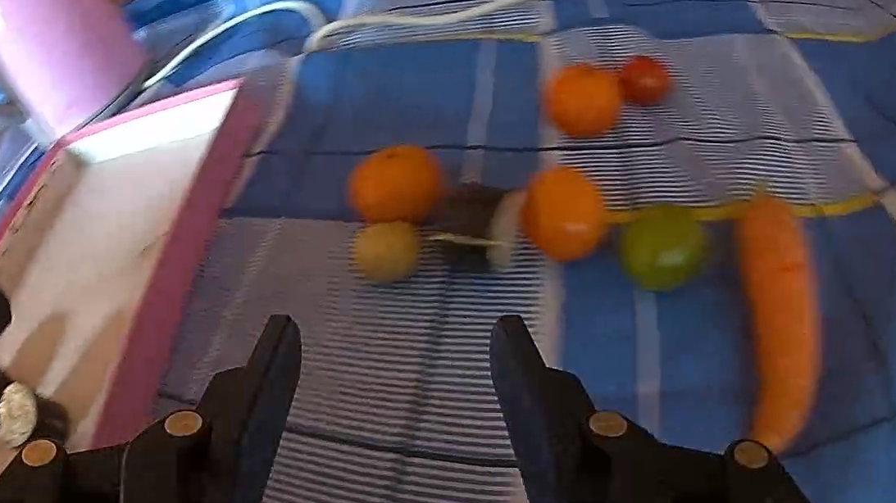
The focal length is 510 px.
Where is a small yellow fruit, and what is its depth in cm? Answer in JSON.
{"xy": [387, 251], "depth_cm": 20.0}
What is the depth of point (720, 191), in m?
0.194
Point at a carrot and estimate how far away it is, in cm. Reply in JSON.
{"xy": [779, 317], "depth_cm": 12.9}
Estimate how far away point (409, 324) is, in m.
0.192
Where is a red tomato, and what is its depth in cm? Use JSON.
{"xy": [645, 79], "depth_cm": 23.7}
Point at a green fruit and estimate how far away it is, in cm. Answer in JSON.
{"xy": [661, 247], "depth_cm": 16.0}
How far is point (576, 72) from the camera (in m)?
0.231
